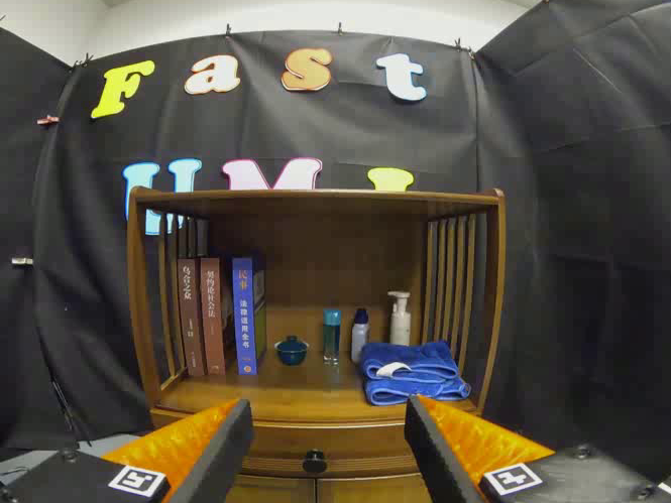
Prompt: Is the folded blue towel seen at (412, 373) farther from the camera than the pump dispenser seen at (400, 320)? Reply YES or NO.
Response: NO.

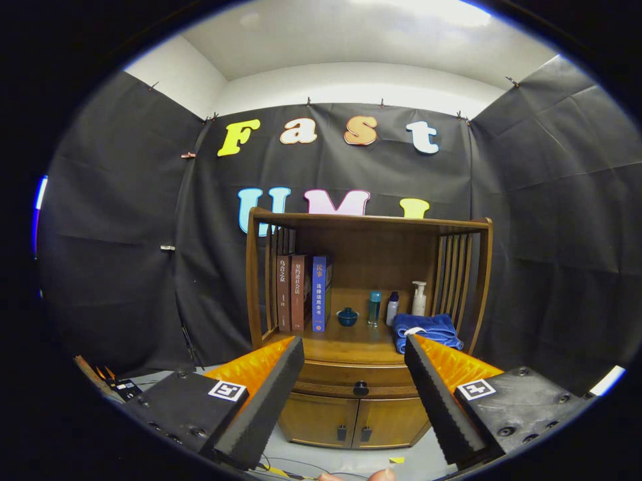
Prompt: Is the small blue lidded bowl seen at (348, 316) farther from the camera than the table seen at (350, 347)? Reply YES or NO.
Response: YES.

